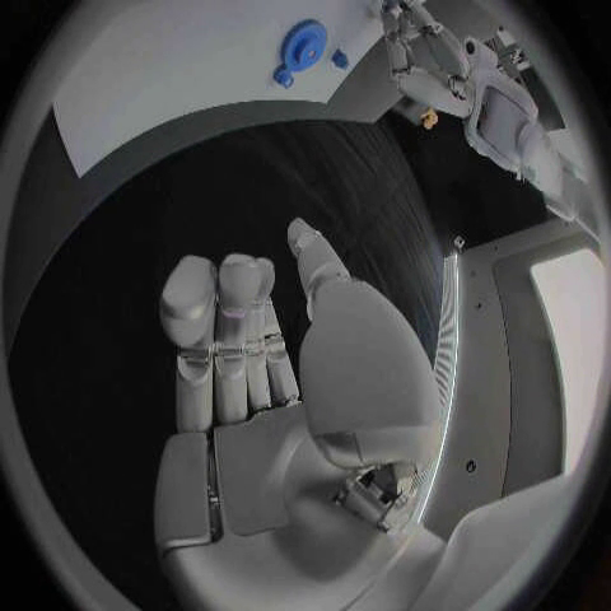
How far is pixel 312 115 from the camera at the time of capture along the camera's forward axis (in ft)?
0.950

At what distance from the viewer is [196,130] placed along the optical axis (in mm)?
150
